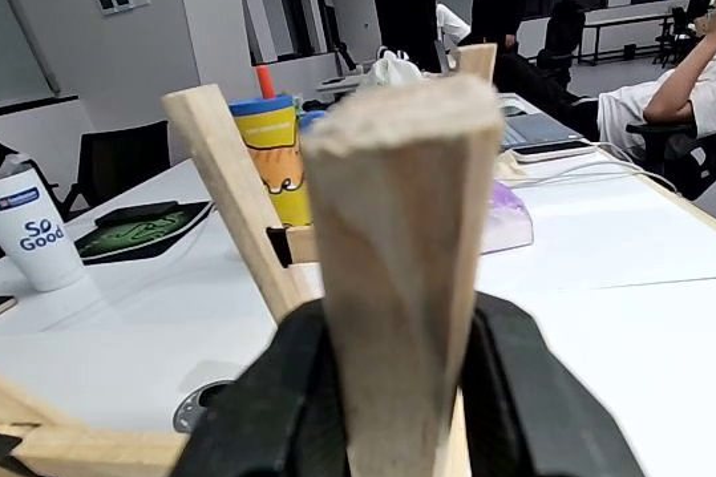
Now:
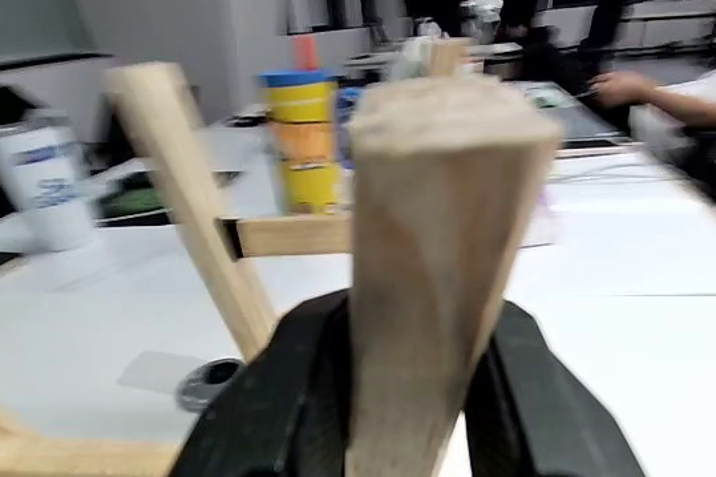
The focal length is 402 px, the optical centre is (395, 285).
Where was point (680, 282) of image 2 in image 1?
[652, 267]
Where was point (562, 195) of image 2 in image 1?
[534, 198]
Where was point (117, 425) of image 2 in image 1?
hidden
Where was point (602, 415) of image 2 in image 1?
on the gripper
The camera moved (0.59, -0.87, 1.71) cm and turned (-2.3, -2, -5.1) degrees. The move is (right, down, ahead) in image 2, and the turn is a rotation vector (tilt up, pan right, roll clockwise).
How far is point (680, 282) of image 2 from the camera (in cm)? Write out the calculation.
Same point in image 1: (652, 267)
Lens distortion: small
With the camera's turn undone = (652, 267) rotated by (2.3, 2, 5.1) degrees = (674, 274)
Parallax in y = 274 − 282 = -8 px, too small to triangulate
Depth ≈ 40.2 cm
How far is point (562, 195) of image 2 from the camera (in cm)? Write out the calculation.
Same point in image 1: (534, 198)
Lens distortion: small
With the camera's turn undone = (534, 198) rotated by (2.3, 2, 5.1) degrees = (559, 193)
Parallax in x = 559 − 562 = -3 px, too small to triangulate
Depth ≈ 60.8 cm
